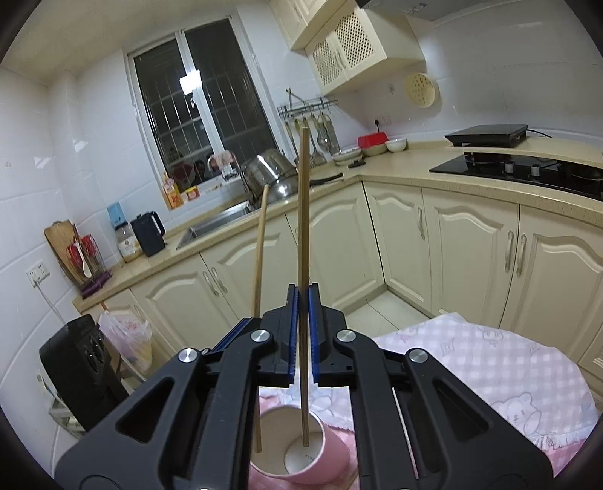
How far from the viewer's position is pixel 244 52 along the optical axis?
1.316 meters

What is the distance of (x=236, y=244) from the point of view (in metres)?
1.015

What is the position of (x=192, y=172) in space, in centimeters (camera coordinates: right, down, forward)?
(-77.9, -41.5, 145.8)

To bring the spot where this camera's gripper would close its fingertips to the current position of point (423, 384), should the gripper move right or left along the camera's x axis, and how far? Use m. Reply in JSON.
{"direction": "right", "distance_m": 0.040}

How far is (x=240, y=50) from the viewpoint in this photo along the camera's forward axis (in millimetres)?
1316

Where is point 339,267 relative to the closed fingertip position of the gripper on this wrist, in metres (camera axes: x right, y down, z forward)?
(0.193, 0.154, 1.107)

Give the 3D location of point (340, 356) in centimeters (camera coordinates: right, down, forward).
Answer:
(1.5, 4.9, 8.2)

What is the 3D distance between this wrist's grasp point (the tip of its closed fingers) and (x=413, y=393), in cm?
8.1

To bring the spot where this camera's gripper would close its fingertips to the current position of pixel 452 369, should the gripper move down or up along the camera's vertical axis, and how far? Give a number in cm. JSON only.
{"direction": "down", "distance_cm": 14.9}

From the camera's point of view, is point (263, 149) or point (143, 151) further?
point (263, 149)

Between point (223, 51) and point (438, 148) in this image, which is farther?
point (223, 51)

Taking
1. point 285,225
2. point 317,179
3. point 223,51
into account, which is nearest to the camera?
point 285,225

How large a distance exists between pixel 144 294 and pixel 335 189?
1074 millimetres

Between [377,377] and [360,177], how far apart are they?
114.8 cm

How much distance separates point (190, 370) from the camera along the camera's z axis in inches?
2.57

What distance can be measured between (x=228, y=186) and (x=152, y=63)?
1.206 m

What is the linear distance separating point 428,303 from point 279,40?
6.567 feet

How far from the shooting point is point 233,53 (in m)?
1.306

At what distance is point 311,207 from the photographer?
3.605ft

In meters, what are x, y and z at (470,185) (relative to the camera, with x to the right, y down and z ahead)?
(0.499, -0.140, 0.558)

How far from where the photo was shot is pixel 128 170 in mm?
1181

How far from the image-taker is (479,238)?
599 mm

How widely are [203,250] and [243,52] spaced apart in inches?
57.85

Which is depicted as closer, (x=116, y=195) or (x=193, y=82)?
(x=116, y=195)

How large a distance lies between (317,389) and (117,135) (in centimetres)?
174.0

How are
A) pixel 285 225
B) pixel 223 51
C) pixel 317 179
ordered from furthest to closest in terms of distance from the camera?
1. pixel 223 51
2. pixel 317 179
3. pixel 285 225

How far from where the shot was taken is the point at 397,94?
1248 mm
